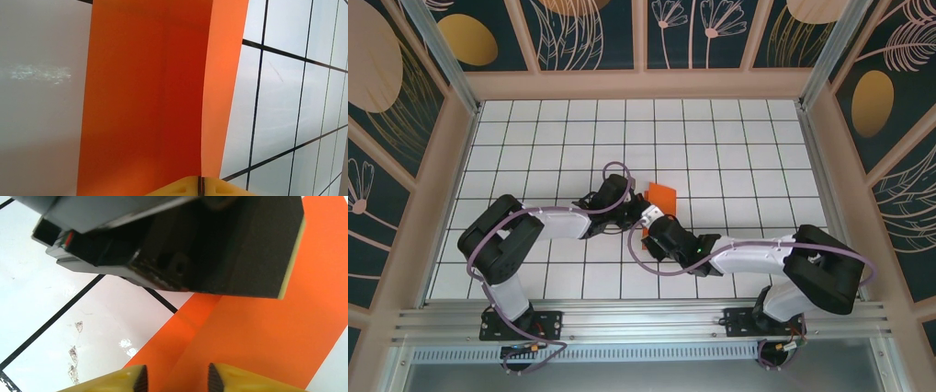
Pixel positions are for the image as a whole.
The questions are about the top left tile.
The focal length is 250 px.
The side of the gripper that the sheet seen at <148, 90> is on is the left.
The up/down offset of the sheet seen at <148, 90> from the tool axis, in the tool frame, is 0.02 m up.
